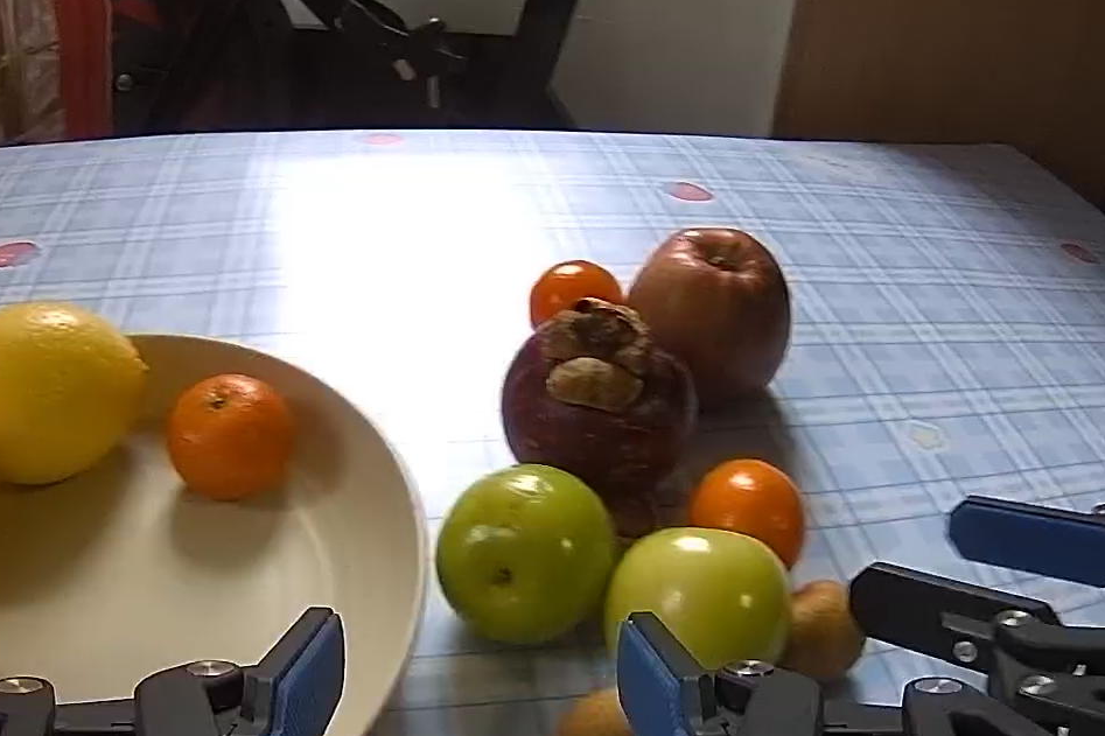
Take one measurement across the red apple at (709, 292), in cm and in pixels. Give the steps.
True size ≈ 6.2 cm
Opposite edges: (668, 236), (773, 379)
Apparent size = √((773 - 668)² + (379 - 236)²) = 177 px
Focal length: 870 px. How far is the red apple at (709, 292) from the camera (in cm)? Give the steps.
Depth = focal length × true size / apparent size = 870 × 6.2 / 177 = 30.5 cm
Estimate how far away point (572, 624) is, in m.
0.211
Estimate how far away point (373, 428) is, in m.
0.247
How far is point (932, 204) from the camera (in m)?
0.485
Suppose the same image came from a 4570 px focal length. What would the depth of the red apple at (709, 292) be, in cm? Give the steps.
Depth = focal length × true size / apparent size = 4570 × 6.2 / 177 = 160.1 cm
